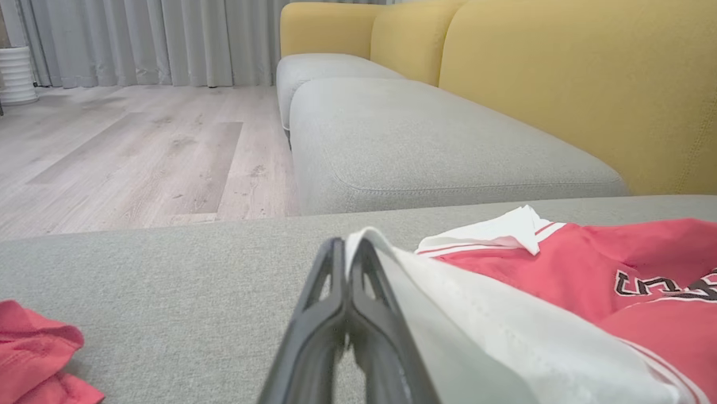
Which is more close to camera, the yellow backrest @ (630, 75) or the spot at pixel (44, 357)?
The spot at pixel (44, 357).
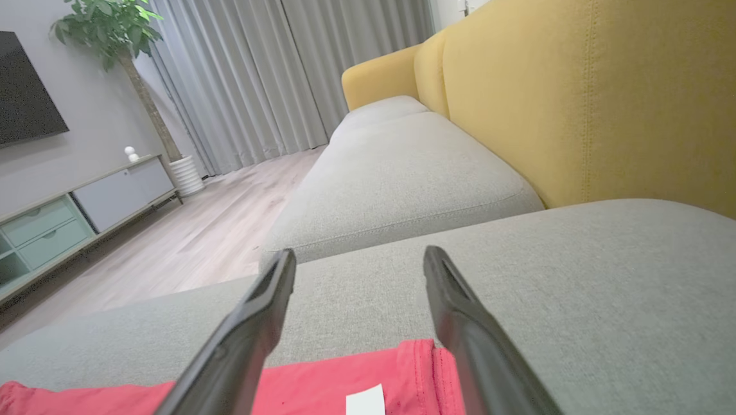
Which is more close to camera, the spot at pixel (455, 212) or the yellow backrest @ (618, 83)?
The yellow backrest @ (618, 83).
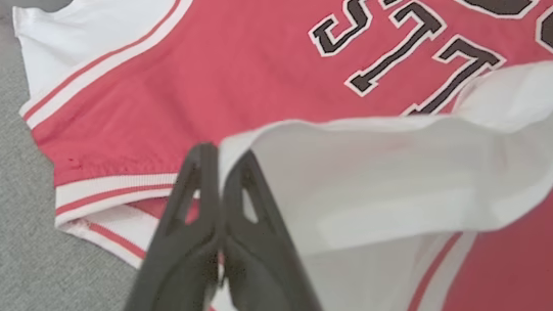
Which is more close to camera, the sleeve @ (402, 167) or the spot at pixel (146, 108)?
The sleeve @ (402, 167).
